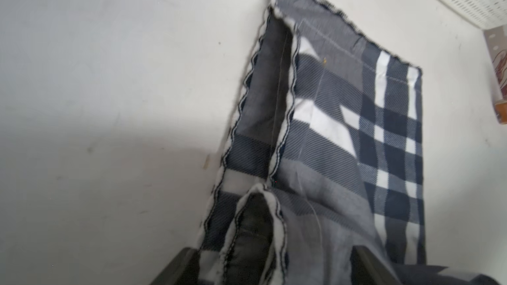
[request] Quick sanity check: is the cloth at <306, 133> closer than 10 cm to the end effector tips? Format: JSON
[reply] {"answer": true}
